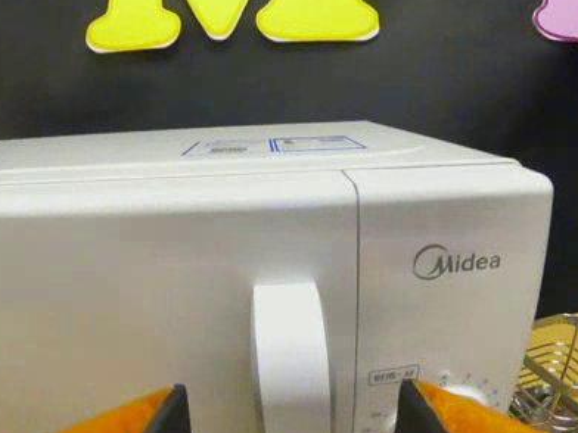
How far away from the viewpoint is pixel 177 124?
49.6 centimetres

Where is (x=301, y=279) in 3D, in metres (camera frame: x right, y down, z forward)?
(0.004, 0.023, 0.149)

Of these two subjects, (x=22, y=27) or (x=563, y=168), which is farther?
(x=563, y=168)

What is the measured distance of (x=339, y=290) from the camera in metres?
0.15

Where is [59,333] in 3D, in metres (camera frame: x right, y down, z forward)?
(-0.081, 0.048, 0.149)

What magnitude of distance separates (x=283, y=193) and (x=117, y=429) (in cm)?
9.4

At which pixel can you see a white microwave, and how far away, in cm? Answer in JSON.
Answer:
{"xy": [28, 315], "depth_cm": 14.6}

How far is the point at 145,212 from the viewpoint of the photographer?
0.14m

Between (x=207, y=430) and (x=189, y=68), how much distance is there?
1.428ft

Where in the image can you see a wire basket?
[566, 373]

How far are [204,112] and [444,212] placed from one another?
400 millimetres

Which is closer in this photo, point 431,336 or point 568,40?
point 431,336

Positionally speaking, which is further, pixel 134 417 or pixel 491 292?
pixel 491 292

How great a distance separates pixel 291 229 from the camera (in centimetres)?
14.4

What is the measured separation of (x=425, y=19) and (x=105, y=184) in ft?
1.56

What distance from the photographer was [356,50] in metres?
0.50

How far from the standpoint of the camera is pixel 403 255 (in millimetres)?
149

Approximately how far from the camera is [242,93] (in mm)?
499

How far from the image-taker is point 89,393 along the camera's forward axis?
0.16 m
